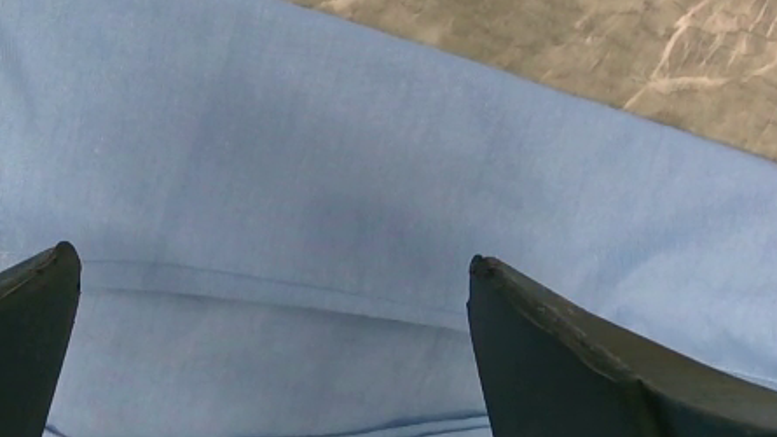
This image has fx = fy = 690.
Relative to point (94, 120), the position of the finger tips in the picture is lower.
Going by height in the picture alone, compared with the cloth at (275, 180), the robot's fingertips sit lower.
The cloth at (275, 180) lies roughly 7.3 cm from the fingertips.
